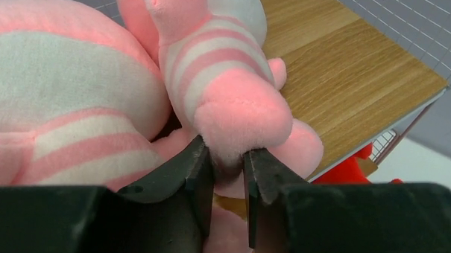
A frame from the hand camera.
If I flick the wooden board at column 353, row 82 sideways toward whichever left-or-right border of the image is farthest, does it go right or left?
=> Left
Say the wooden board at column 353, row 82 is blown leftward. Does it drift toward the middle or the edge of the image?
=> The middle
